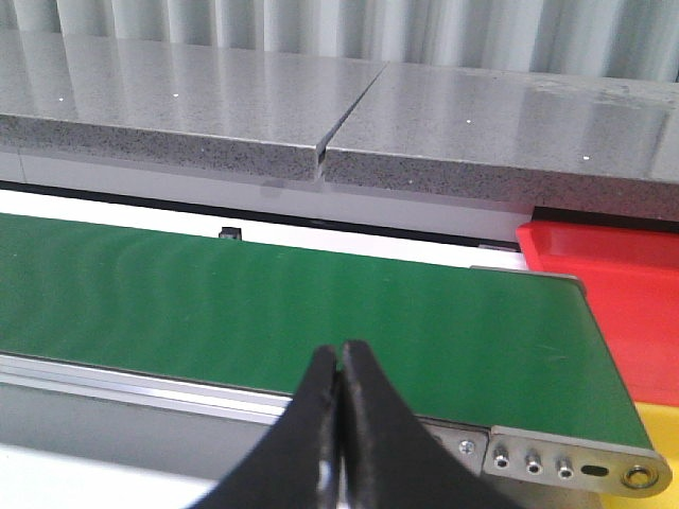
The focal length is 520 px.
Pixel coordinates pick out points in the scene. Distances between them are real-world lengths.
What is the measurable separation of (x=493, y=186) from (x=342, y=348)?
29.1 cm

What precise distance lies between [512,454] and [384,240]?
1.099 ft

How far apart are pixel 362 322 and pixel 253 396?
83mm

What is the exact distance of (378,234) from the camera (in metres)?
0.578

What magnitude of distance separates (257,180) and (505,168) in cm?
25.7

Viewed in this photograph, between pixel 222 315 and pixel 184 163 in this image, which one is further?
pixel 184 163

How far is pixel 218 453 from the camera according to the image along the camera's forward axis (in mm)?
285

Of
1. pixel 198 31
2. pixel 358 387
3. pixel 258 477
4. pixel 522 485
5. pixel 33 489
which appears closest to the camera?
pixel 258 477

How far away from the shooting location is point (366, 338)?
30.1cm

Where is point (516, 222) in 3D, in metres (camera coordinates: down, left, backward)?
(-0.021, -0.185, -0.540)

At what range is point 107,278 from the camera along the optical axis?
1.131ft

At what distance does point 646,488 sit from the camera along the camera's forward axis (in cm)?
23.9

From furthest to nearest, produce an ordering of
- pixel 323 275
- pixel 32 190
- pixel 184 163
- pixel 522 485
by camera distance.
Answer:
pixel 32 190 > pixel 184 163 > pixel 323 275 > pixel 522 485

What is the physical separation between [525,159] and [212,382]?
389 millimetres

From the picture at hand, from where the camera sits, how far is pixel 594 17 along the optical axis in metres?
0.964

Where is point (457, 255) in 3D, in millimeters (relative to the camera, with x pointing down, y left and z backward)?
(13, -126, -542)

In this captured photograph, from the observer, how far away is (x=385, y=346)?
0.972 ft

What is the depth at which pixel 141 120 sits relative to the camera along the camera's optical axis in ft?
1.902

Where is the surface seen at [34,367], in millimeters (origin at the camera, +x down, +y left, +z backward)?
(66, 159, -277)

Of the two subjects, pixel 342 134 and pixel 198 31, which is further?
pixel 198 31

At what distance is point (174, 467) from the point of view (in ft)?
0.975

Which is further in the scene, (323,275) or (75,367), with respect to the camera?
(323,275)

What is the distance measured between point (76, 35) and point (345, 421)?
1257mm
